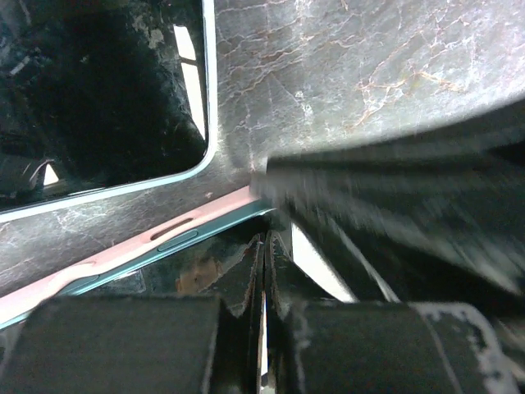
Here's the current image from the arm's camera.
For the next grasp on the pink phone case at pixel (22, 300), shift left or shift right?
Left, I think.
